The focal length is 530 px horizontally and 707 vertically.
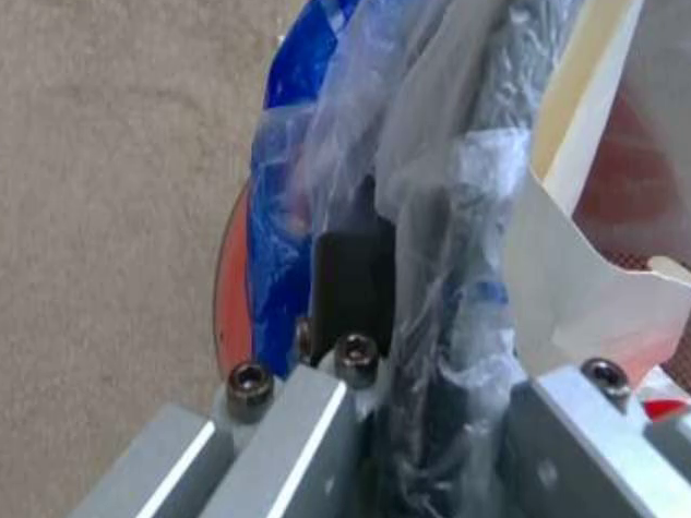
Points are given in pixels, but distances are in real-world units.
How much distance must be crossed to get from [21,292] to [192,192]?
0.142 metres

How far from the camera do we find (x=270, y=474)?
74mm

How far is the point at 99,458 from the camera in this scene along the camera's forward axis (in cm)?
38.4

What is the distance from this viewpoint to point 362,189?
128 mm

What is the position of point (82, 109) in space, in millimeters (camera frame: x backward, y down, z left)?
(-425, -91, 213)

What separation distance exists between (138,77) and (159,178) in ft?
0.230

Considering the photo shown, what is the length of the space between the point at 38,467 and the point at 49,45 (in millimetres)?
245

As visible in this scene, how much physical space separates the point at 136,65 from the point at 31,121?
9.2 cm

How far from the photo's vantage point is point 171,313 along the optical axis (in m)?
0.431

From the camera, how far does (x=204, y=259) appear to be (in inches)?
17.79

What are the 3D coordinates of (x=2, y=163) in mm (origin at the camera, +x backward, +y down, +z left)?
(-390, -54, 255)

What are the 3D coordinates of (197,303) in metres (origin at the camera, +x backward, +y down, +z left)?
(-0.441, 0.027, 0.122)

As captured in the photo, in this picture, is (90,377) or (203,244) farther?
(203,244)

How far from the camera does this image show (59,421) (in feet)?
1.240

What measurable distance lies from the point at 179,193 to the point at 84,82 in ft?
0.333

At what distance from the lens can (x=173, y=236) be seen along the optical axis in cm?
44.3

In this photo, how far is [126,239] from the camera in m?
0.425

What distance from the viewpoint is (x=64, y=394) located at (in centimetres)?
38.3

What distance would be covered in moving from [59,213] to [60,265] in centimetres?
3.0
